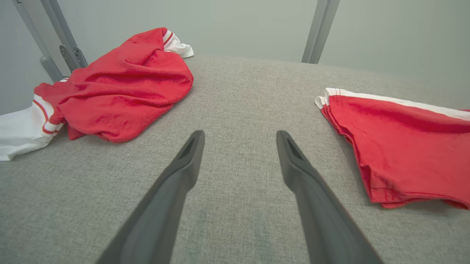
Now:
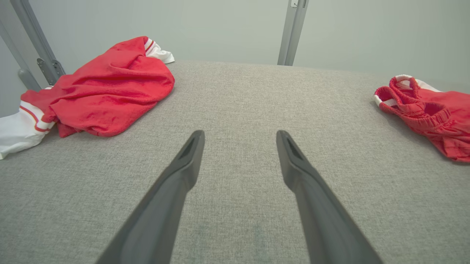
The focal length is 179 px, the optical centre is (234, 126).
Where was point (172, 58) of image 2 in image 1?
[192, 52]
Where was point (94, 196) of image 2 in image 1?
[100, 215]
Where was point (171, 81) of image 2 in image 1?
[189, 80]
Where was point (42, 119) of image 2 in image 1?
[50, 120]
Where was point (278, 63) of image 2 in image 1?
[303, 60]
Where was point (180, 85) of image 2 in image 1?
[199, 84]
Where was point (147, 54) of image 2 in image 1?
[166, 47]
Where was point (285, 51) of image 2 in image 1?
[311, 47]
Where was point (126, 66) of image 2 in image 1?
[142, 62]
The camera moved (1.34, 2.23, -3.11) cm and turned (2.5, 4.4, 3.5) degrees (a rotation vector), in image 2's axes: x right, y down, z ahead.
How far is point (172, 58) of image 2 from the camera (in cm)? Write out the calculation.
In image 1: (192, 52)
Lens distortion: small
Corrected for the turn = (192, 52) rotated by (-2.5, -4.4, -3.5) degrees = (174, 63)
Shift in y = 63 - 58 = 5 px, too small to triangulate
Depth ≈ 42.9 cm
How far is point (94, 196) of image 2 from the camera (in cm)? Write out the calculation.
In image 1: (100, 215)
Lens distortion: small
Corrected for the turn = (100, 215) rotated by (-2.5, -4.4, -3.5) degrees = (80, 240)
Shift in y = 240 - 196 = 44 px
Pixels from centre = 240 - 126 = 114 px
Depth = (focal length × move down - pixels from centre × move ahead) / shift = (179 × 2.23 - 114 × (-3.11)) / 44 = (399.17 - (-354.54)) / 44 = 753.71 / 44 = 17.1 cm
